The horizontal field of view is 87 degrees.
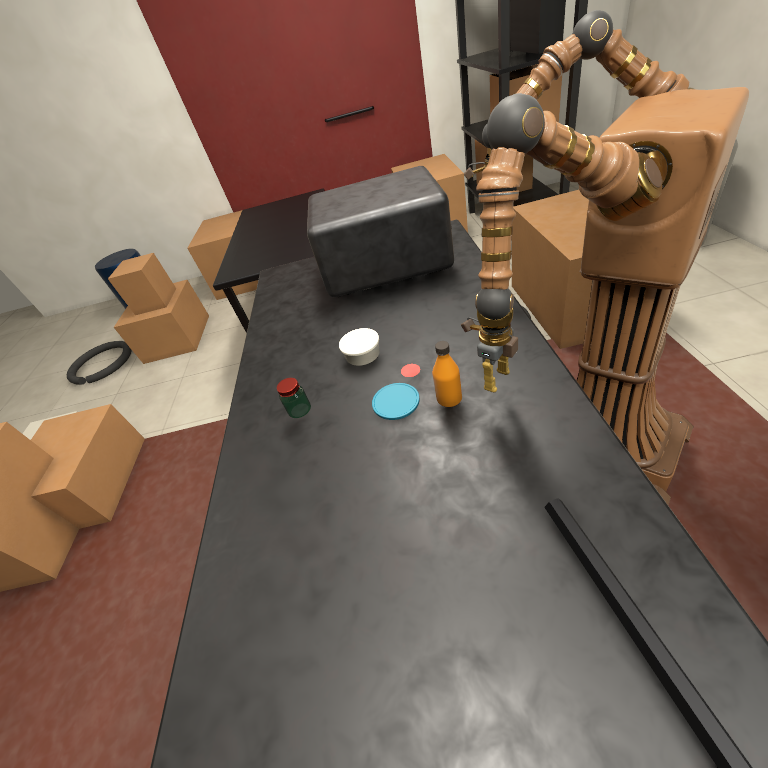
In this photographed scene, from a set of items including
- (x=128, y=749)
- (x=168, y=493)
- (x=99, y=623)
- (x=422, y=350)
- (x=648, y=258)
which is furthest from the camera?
(x=168, y=493)

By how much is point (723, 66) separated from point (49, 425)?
14.848 feet

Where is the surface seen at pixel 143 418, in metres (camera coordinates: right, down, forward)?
(-1.557, 0.223, 2.600)

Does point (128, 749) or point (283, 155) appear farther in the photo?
point (283, 155)

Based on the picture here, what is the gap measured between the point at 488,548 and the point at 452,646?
176mm

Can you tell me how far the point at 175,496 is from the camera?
2062 mm

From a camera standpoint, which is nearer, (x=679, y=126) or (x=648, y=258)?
(x=679, y=126)

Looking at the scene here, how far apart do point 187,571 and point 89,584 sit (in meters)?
0.476

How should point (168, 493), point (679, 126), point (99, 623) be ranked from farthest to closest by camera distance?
1. point (168, 493)
2. point (99, 623)
3. point (679, 126)

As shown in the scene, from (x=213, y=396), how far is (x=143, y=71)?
8.362 ft

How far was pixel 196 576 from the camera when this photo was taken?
2.737ft

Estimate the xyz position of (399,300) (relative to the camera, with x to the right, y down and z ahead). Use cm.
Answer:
(5.6, -29.9, 143.9)

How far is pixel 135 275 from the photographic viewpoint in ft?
8.953

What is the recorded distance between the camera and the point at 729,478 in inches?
61.06

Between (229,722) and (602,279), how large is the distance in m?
1.246

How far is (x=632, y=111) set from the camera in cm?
95.3

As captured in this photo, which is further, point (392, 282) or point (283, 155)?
point (283, 155)

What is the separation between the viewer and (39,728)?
1.425 metres

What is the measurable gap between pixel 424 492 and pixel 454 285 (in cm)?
83.4

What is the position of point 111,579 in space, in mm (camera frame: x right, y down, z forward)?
(-1217, 873, 1794)

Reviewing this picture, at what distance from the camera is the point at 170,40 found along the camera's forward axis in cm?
290.8

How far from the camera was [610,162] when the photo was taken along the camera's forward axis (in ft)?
2.481

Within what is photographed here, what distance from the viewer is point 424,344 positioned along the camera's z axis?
1.229 meters
